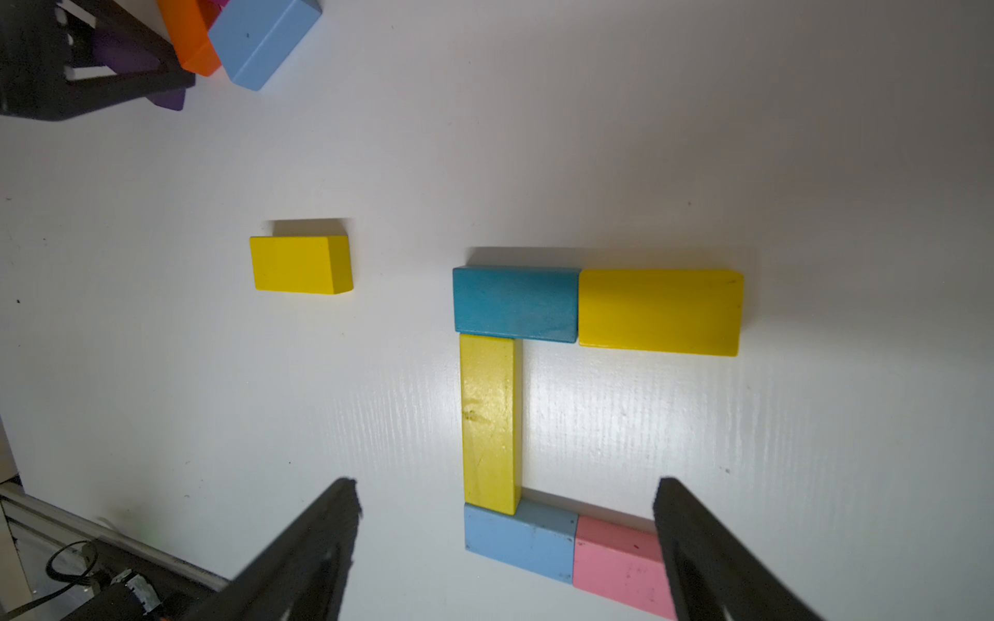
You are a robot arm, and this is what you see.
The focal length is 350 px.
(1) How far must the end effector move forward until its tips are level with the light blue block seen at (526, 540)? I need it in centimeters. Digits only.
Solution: 4.7
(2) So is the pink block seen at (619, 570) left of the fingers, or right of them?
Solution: right
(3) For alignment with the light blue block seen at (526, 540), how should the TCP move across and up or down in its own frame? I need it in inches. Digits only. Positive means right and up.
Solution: (0.5, -3.6)
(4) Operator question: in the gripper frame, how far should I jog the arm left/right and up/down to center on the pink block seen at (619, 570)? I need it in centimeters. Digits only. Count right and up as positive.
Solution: (5.6, -8.9)
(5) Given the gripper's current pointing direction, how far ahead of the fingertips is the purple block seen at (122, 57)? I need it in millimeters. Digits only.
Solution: 167
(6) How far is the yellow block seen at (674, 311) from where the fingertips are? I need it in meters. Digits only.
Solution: 0.093
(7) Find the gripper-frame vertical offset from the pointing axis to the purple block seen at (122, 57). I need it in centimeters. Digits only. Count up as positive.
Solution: 11.8
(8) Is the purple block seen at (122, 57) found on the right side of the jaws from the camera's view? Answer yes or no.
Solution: no
